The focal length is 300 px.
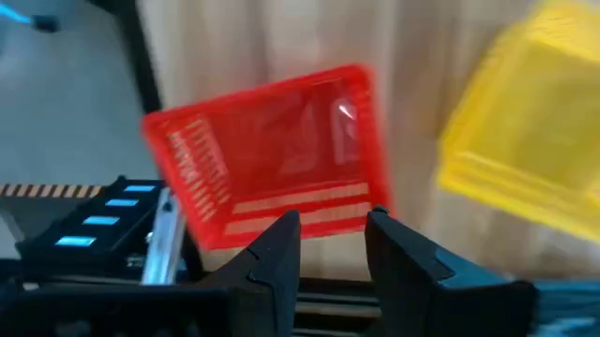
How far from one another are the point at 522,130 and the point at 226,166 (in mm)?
238

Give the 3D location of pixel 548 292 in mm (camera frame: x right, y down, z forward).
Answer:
(29, 15, 36)

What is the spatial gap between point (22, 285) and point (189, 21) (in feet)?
1.26

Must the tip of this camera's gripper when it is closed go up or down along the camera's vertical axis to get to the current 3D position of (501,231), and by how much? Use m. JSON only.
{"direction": "down", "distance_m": 0.039}

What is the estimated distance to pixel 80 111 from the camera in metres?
1.18

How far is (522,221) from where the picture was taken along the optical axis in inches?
10.51

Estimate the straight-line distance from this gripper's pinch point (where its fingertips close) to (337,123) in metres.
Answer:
0.15

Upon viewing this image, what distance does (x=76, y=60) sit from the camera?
107.1cm

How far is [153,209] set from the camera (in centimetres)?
42.6

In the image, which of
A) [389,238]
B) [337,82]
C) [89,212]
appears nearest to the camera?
[389,238]

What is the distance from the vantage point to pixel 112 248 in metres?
0.37

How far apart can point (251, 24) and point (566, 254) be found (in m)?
0.34

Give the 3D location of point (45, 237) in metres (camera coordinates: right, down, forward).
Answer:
(-0.330, 0.087, 0.383)

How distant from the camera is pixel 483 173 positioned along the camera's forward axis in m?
0.23

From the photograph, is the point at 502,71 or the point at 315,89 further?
the point at 315,89

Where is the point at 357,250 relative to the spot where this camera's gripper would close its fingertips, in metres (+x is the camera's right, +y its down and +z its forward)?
(0.043, 0.064, 0.197)

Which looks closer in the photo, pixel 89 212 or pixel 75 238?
pixel 75 238

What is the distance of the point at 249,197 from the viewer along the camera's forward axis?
280mm

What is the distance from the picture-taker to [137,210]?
1.388 feet

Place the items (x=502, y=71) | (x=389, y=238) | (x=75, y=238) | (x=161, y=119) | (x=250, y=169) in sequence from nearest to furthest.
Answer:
(x=389, y=238) → (x=502, y=71) → (x=161, y=119) → (x=250, y=169) → (x=75, y=238)

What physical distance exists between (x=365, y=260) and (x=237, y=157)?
0.17m

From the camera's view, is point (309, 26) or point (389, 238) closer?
point (389, 238)

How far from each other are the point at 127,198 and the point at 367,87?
16.20 inches

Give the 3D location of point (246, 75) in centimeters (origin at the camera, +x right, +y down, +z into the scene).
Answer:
(-4.6, -7.4, 24.0)

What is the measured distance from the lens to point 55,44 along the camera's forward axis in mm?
1055

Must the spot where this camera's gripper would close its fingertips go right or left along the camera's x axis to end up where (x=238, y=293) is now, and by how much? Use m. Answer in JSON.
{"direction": "left", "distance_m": 0.018}

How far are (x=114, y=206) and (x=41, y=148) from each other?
47.76 inches
